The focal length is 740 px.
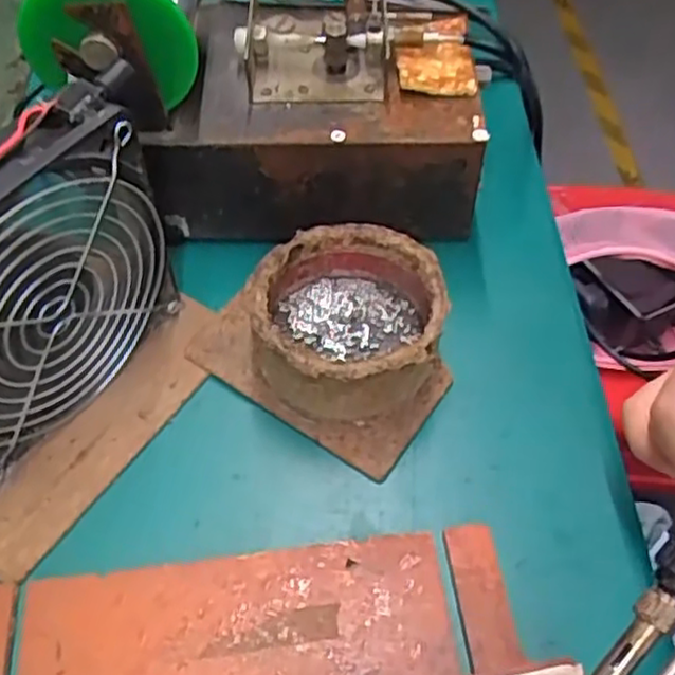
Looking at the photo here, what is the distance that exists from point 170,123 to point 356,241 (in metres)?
0.10

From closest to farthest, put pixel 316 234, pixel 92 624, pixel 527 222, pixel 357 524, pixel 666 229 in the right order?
pixel 92 624
pixel 357 524
pixel 316 234
pixel 527 222
pixel 666 229

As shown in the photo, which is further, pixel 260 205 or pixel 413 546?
pixel 260 205

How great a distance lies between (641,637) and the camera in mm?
217

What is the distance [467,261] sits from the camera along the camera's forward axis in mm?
382

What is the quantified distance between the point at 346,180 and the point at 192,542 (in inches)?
6.87

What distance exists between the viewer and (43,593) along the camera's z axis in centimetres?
28.2

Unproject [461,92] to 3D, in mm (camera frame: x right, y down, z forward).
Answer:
(58, -115, 345)

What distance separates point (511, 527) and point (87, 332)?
18.9 centimetres

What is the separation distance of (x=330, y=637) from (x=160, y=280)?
16.5cm

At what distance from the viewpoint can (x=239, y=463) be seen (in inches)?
12.59

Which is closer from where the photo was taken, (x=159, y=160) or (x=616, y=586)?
(x=616, y=586)

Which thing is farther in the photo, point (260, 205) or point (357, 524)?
point (260, 205)

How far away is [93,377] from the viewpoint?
12.57 inches

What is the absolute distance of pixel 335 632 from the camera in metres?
0.27

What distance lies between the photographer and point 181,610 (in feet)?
0.91

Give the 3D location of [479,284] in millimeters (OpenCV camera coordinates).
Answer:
(72, -27, 375)

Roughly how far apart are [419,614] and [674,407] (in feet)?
0.38

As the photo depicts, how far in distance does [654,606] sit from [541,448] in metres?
0.11

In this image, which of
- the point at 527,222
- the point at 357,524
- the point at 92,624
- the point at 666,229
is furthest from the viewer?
the point at 666,229

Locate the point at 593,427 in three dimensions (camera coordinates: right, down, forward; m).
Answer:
(0.113, 0.040, 0.329)

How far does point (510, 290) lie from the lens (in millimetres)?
376

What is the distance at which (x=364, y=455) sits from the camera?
317mm
